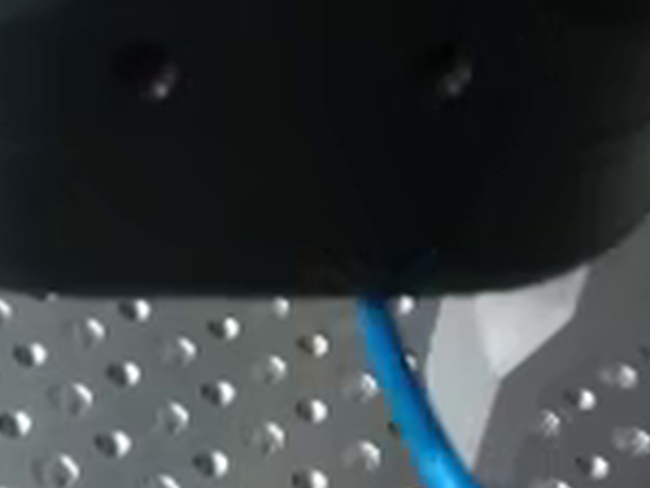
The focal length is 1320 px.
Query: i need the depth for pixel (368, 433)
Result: 10.8 in
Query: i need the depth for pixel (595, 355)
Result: 12.4 in
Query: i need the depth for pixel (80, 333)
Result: 11.0 in
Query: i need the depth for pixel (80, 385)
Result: 10.4 in
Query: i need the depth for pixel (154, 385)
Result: 10.6 in
